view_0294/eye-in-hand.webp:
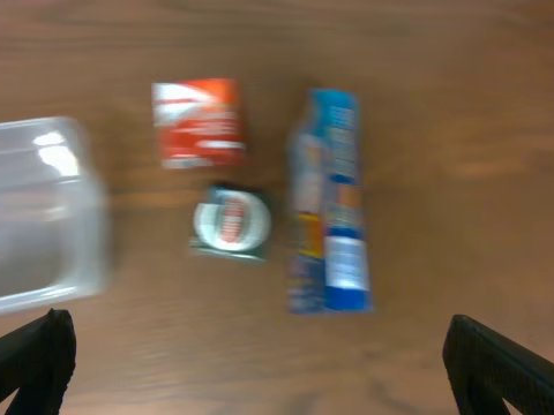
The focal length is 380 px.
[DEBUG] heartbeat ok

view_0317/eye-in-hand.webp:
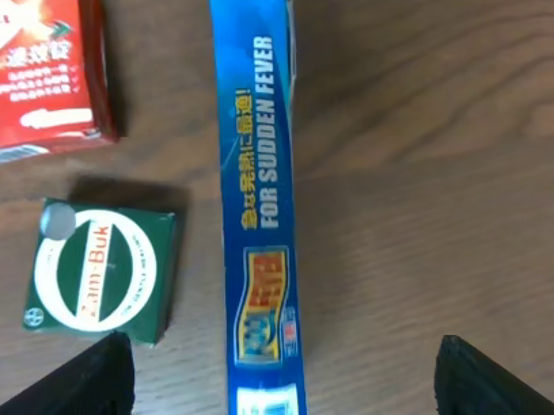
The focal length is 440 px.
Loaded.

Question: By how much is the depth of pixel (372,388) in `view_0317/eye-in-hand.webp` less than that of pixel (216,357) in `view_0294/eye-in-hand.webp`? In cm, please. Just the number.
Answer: 9.7

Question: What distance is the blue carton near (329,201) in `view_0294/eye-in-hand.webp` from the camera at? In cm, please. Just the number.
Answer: 27.0

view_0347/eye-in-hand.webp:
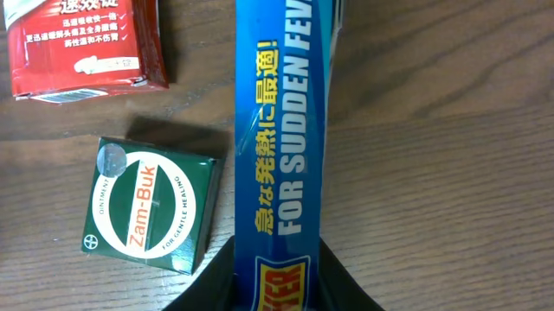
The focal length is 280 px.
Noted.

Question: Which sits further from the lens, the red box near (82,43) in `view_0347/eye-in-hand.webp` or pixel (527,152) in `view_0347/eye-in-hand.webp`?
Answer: pixel (527,152) in `view_0347/eye-in-hand.webp`

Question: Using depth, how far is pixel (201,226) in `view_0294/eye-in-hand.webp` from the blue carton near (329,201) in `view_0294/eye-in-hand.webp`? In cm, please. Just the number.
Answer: 12.2

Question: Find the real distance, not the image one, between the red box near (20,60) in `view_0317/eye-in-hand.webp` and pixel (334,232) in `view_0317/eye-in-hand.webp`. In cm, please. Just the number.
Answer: 17.1

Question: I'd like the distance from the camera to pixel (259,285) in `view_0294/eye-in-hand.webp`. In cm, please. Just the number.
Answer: 34.8

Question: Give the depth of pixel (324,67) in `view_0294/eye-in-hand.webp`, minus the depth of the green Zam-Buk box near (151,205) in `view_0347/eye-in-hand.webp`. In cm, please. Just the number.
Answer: 28.7

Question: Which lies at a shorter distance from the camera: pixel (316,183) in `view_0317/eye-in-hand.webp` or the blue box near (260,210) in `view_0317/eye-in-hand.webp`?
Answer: blue box near (260,210) in `view_0317/eye-in-hand.webp`

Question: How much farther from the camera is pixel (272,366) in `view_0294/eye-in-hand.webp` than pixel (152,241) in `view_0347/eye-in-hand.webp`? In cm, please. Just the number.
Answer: 18.5

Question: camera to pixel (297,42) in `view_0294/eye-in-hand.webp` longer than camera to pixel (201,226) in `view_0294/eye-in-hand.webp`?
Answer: Yes

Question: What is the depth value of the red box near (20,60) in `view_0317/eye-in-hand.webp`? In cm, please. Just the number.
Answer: 20.1

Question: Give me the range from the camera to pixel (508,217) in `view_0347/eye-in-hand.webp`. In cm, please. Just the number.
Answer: 16.3

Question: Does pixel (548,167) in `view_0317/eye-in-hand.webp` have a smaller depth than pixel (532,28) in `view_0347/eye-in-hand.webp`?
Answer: No

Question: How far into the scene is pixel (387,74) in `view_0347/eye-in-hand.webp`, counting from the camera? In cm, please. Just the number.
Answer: 16.2

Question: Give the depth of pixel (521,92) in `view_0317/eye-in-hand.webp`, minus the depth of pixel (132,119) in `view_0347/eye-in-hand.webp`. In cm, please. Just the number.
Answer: 7.1

